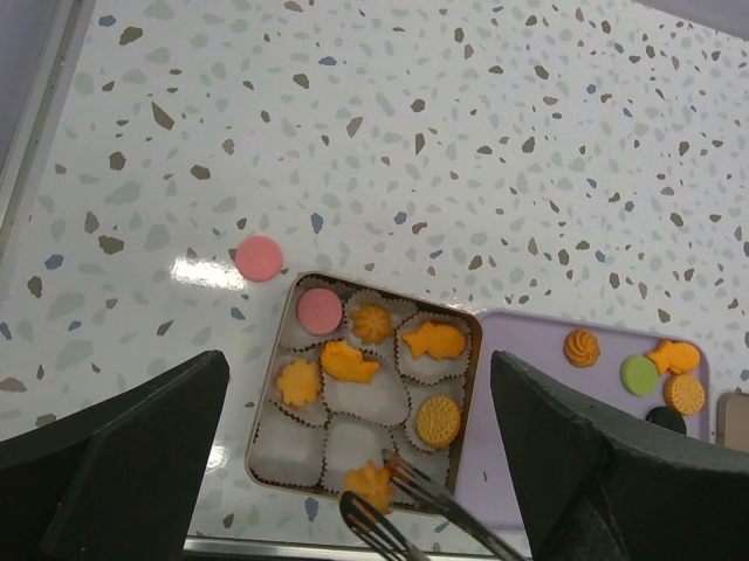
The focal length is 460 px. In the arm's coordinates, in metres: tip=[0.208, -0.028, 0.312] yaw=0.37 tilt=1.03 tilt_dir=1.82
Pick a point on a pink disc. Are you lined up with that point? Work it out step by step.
Pink disc: pixel (318, 309)
Going straight down, the gripper lands at: (305, 363)
Offset right in the image ≈ 0.011 m
Offset up in the image ≈ 0.050 m
Image right, in the arm's axes = (cos(yaw), sin(yaw)) = (cos(0.37), sin(0.37)) = (0.932, 0.362)
Image up, in the arm's axes = (-sin(yaw), cos(yaw)) = (-0.362, 0.932)
Move = offset right × image right + offset up × image up = 0.011 × (0.932, 0.362) + 0.050 × (-0.362, 0.932) = (-0.008, 0.051) m
Target = tip + move = (0.208, -0.028) + (-0.008, 0.051) = (0.200, 0.023) m
Distance to move = √((-0.008)² + 0.051²) = 0.052 m
Lined up (within 0.02 m)? 0.052 ≥ 0.02, so no
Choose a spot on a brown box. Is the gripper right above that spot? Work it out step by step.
Brown box: pixel (425, 306)
Going straight down, the gripper lands at: (305, 363)
Offset right in the image ≈ 0.110 m
Offset up in the image ≈ 0.055 m
Image right, in the arm's axes = (cos(yaw), sin(yaw)) = (cos(0.37), sin(0.37)) = (0.932, 0.362)
Image up, in the arm's axes = (-sin(yaw), cos(yaw)) = (-0.362, 0.932)
Move = offset right × image right + offset up × image up = 0.110 × (0.932, 0.362) + 0.055 × (-0.362, 0.932) = (0.083, 0.091) m
Target = tip + move = (0.208, -0.028) + (0.083, 0.091) = (0.291, 0.063) m
Distance to move = √(0.083² + 0.091²) = 0.123 m
Lined up (within 0.02 m)? 0.123 ≥ 0.02, so no
